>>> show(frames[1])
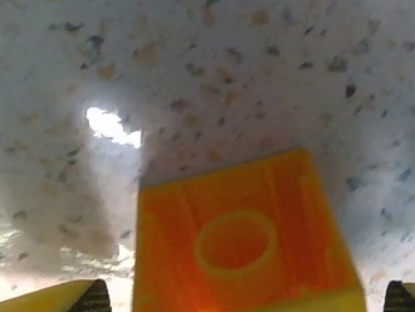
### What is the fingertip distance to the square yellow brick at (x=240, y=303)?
0.025 m.

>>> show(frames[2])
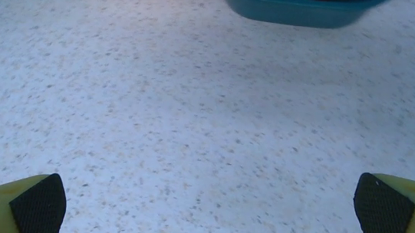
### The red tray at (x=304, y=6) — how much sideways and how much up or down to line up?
Right: 0.073 m and up: 0.020 m.

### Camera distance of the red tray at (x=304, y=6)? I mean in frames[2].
0.228 m.

